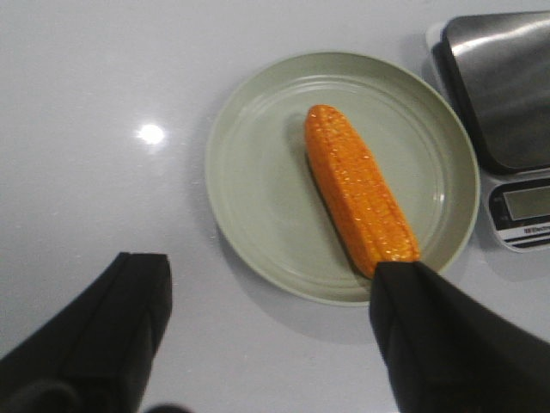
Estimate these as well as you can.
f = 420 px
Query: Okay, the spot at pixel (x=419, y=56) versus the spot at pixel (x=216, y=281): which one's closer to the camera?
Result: The spot at pixel (x=216, y=281)
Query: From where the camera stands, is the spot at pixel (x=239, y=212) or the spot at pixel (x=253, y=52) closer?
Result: The spot at pixel (x=239, y=212)
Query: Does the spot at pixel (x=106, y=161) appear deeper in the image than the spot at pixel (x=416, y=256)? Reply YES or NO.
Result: YES
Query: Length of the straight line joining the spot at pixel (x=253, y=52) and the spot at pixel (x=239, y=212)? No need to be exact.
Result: About 15 cm
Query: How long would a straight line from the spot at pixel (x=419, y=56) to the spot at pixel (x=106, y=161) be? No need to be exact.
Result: About 28 cm
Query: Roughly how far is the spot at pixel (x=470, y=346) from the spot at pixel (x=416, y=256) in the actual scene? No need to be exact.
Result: About 20 cm
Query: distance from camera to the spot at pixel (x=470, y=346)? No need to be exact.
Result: About 8 cm
